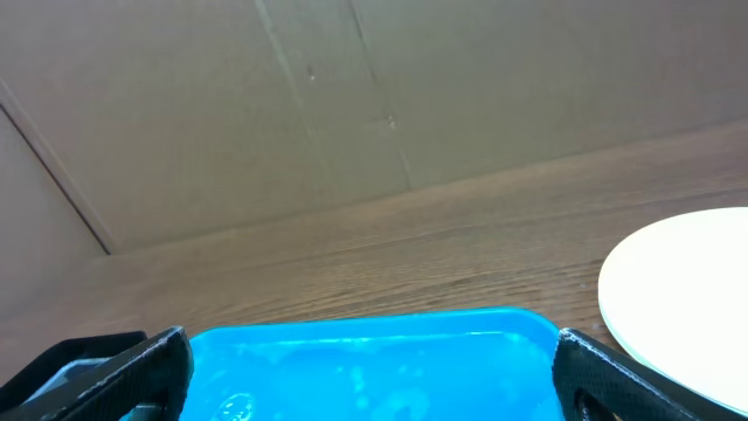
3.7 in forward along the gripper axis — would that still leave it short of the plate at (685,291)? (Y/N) Y
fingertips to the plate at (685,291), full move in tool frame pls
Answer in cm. right by 23.7 cm, down by 10.3 cm and forward by 16.2 cm
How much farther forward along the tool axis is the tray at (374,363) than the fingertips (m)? 0.176 m
